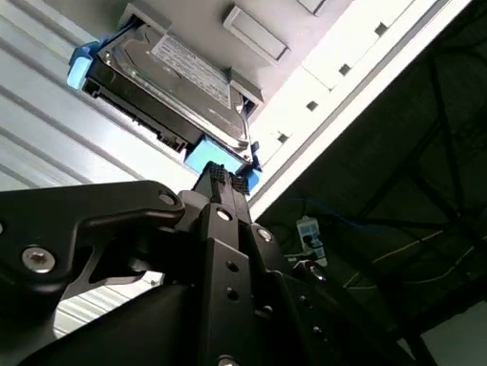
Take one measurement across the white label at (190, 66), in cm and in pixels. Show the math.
Physical span ~ 6.2 cm
Endpoints: (158, 43), (230, 94)
Span in pixels = sqrt((230 - 158)**2 + (94 - 43)**2) = 88 px
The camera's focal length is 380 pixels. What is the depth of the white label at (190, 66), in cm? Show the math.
Depth = focal length * physical span / span in pixels = 380 * 6.2 / 88 = 26.8 cm
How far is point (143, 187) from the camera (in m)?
0.113
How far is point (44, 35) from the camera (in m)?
0.324
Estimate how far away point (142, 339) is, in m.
0.071
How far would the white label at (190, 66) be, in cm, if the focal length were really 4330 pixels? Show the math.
Depth = focal length * physical span / span in pixels = 4330 * 6.2 / 88 = 305.1 cm
